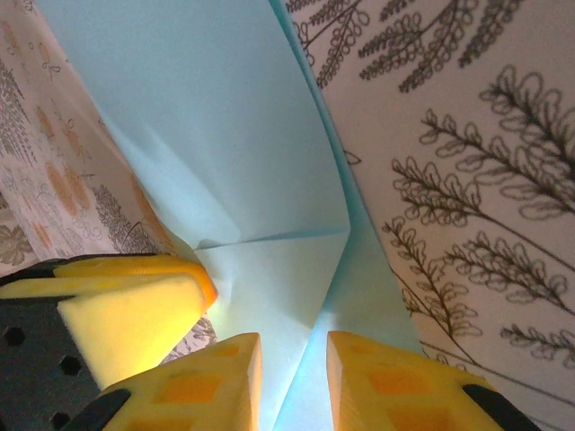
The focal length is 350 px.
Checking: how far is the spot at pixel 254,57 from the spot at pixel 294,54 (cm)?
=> 1.1 cm
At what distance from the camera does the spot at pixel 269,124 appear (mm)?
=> 78 mm
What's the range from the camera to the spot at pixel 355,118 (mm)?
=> 63 mm
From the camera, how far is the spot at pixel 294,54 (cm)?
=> 6.6 cm
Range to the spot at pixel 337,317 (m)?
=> 0.091 m
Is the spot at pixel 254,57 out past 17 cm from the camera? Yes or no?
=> No
